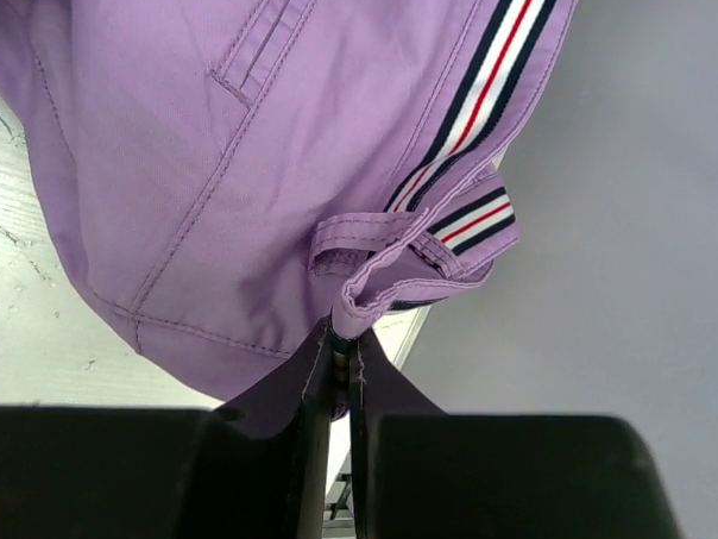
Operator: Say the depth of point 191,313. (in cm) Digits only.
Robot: 15.5
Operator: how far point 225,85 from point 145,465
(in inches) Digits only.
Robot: 5.6
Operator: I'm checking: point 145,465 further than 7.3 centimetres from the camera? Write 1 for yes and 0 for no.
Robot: 0
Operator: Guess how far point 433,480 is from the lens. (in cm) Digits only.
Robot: 3.1
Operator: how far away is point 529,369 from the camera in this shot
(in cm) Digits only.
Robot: 29.9
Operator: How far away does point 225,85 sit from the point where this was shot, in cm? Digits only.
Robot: 15.0
